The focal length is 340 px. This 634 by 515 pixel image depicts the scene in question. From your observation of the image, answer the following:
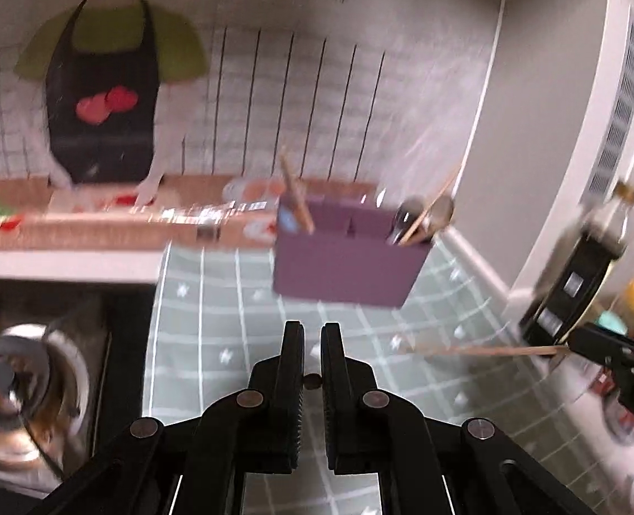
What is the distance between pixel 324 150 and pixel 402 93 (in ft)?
0.45

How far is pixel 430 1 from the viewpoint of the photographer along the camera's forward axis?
0.35m

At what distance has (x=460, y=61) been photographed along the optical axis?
410mm

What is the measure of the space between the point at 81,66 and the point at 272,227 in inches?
13.78

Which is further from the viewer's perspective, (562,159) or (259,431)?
(562,159)

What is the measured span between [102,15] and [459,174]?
1.895 ft

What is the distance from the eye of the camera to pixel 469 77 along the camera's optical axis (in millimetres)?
428

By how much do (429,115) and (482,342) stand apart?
1.087ft

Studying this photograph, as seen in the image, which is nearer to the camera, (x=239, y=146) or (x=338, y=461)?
(x=338, y=461)

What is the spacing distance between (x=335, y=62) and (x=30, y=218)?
49.3 centimetres

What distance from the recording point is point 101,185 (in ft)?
1.30

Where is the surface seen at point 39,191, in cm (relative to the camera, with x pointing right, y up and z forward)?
(-40.1, 8.9, 36.7)

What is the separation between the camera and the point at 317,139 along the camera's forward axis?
0.44 metres

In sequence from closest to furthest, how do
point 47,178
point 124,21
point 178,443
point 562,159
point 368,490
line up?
point 178,443
point 368,490
point 124,21
point 562,159
point 47,178

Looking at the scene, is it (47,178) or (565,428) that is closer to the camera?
(565,428)

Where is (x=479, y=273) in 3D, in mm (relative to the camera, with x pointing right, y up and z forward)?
(245, -25, 475)

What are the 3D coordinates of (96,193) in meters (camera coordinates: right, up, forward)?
(-0.306, 0.086, 0.399)

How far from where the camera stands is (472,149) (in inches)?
19.55

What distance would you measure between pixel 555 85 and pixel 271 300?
0.46 metres

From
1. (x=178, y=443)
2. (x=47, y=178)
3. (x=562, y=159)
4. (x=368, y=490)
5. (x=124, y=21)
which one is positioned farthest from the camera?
(x=47, y=178)

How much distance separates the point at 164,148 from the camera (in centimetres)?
39.4

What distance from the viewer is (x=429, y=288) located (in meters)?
0.50

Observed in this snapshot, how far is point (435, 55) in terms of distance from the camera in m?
0.40
